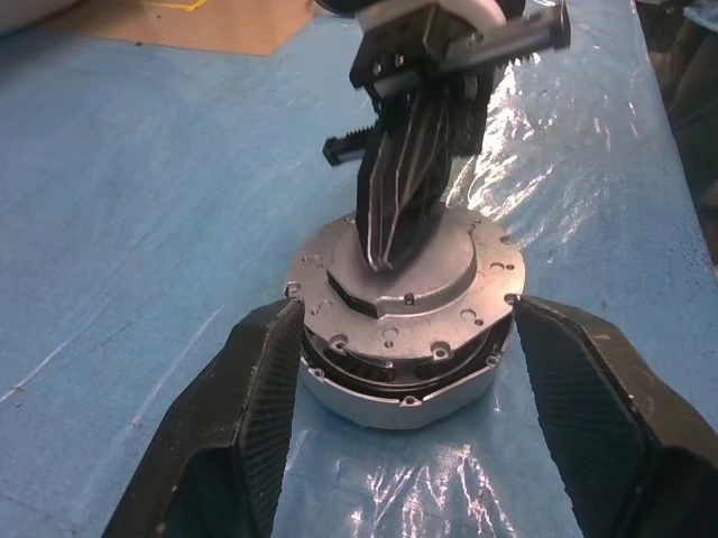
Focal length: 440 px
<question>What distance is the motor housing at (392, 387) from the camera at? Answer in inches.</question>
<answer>Its depth is about 6.1 inches.</answer>
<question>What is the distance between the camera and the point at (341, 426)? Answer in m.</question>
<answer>0.181 metres.</answer>
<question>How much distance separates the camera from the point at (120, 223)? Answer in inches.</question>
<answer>I'd estimate 10.7 inches.</answer>
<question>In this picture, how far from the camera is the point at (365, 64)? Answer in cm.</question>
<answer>17.0 centimetres from the camera.</answer>
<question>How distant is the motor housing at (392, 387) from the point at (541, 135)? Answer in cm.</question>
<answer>It's about 25.7 centimetres.</answer>
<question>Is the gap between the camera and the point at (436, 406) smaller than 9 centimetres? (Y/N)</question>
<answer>N</answer>
